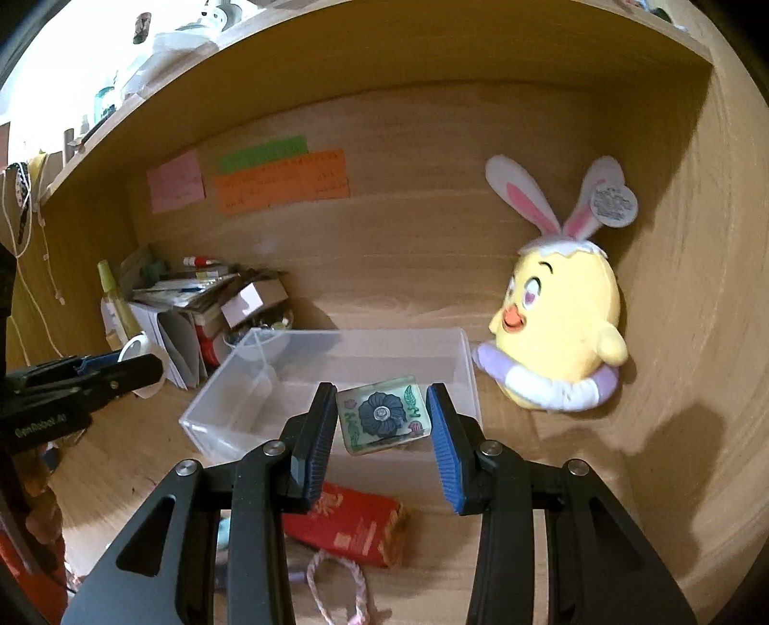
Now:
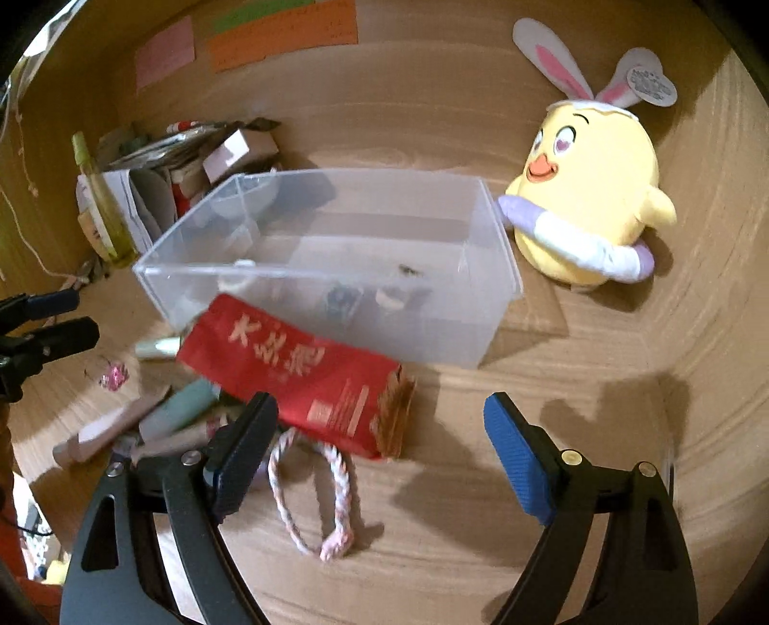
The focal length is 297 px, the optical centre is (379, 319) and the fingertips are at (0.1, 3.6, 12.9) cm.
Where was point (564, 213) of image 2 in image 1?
[531, 362]
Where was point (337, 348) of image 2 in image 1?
[352, 495]
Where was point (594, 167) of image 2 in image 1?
[556, 317]
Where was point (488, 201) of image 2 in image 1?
[466, 358]
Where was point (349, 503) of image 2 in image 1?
[366, 597]
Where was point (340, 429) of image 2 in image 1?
[357, 550]
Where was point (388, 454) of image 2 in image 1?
[392, 564]
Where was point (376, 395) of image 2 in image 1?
[382, 526]
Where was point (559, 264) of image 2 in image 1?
[530, 403]
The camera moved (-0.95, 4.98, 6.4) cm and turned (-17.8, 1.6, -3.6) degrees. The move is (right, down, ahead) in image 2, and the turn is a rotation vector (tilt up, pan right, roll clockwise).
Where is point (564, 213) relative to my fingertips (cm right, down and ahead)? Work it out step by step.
Same point in image 1: (531, 362)
Lens distortion: too large to triangulate
Depth ~ 17.8 cm
Right of the camera ~ 13.7 cm
Down from the camera ~ -7.8 cm
Offset = (right, down, depth) - fingertips = (13.7, -7.8, 17.8) - (0.1, 3.6, 12.9) = (13.6, -11.4, 4.9) cm
Would closing now pinch that exact spot? no
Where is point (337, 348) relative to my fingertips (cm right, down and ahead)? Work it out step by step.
Same point in image 1: (352, 495)
Lens distortion: too large to triangulate
Depth ~ 16.8 cm
Right of the camera = (x - centre x) * depth / focal length = (337 - 379) * 16.8 / 297 = -2.4 cm
Down from the camera = (y - centre y) * depth / focal length = (348 - 319) * 16.8 / 297 = 1.6 cm
Offset = (right, down, depth) - fingertips = (-2.4, 1.6, 16.8) - (0.1, 3.6, 12.9) = (-2.5, -2.0, 3.9) cm
Would closing now pinch that exact spot? no
